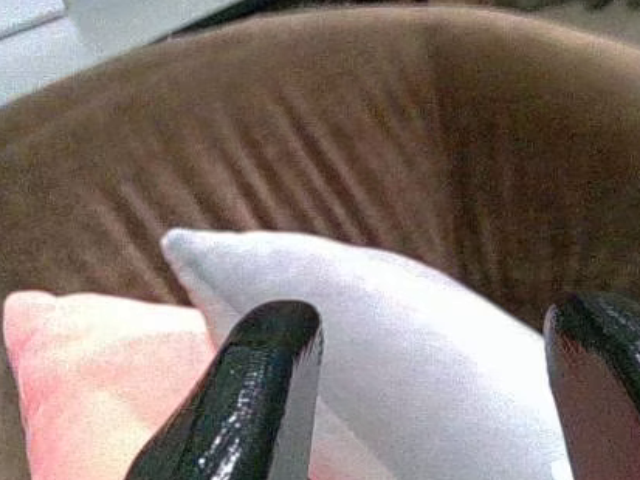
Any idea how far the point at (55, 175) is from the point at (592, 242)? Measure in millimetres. 461
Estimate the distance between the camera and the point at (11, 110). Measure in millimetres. 559
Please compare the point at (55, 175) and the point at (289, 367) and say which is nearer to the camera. point at (289, 367)
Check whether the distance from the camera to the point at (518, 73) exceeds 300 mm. Yes
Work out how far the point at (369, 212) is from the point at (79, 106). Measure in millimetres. 263
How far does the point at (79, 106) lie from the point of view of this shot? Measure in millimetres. 555
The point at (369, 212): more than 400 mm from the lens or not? Yes
